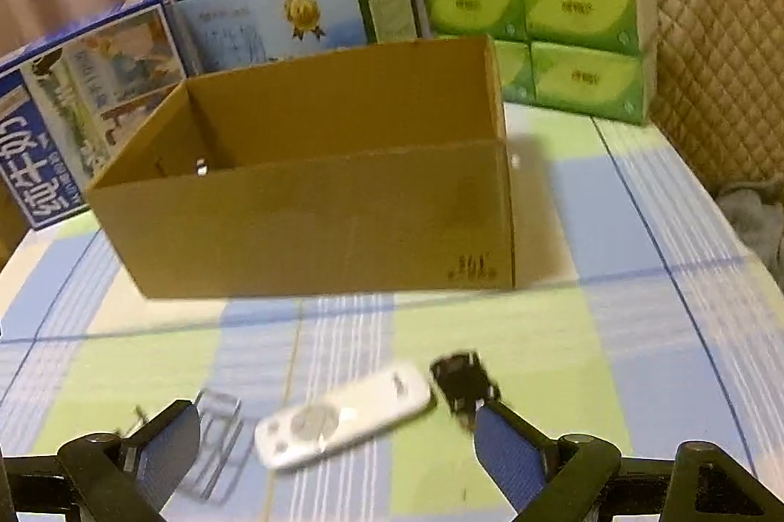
For a robot that picked up the remote, which way would it carry it to reach the quilted cushion seen at <740, 1>, left or right in the frame?
right

To be placed on the remote, does the quilted cushion seen at <740, 1> have to go down or up in the frame?
down

Does the quilted cushion seen at <740, 1> lie farther from the camera than the remote, or closer to it?
farther

